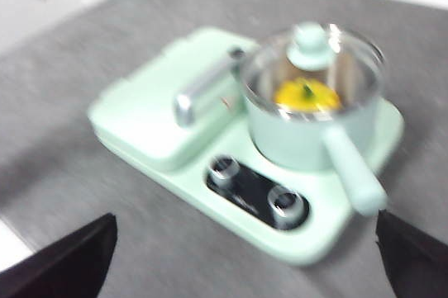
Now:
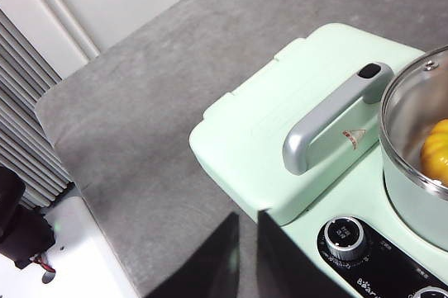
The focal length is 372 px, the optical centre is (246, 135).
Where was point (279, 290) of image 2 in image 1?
on the gripper
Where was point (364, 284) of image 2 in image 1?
[238, 198]
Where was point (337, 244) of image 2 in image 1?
[218, 173]
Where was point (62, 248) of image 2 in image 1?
out of view
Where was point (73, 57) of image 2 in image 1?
out of view
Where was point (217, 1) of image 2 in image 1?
[107, 19]
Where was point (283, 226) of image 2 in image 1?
[177, 172]
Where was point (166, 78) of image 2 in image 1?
[59, 81]
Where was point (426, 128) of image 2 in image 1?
[275, 89]
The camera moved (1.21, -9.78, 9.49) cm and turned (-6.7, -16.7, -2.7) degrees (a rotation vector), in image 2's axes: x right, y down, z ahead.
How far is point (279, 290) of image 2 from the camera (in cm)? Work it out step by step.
In image 1: it moves with the camera, so can't triangulate
Depth: about 8.0 cm
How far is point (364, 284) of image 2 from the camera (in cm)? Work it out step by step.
In image 1: (238, 198)
Lens distortion: small
Without the rotation = (238, 198) rotated by (6.7, 16.7, 2.7) degrees = (346, 157)
Disparity in y = 157 - 284 = -127 px
Pixels from centre = 157 - 135 = 22 px
Depth = (focal length * move down - pixels from centre * move ahead) / disparity = (372 * (-9.78) - 22 * 9.49) / (-127) = (-3638.16 - 208.78) / (-127) = -3846.94 / (-127) = 30.3 cm
